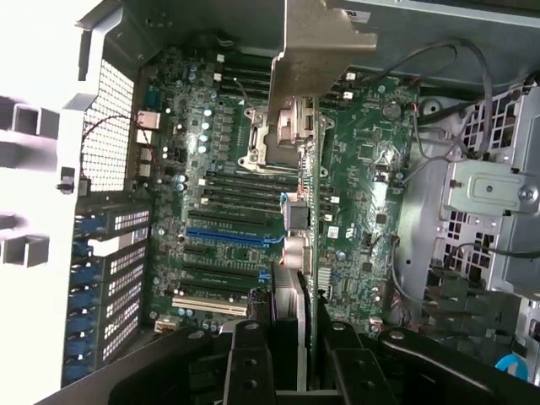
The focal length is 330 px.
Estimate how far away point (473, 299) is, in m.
0.313
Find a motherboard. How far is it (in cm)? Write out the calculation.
Location: (224, 179)
Endpoints: (143, 186), (399, 214)
Span in the image = sqrt((399 - 143)^2 + (214 - 186)^2) = 258 px
Actual span ≈ 29.6 cm
Distance from the camera = focal length * actual span / span in the image = 330 * 29.6 / 258 = 37.9 cm
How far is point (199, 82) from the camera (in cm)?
37.6
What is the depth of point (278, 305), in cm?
12.7
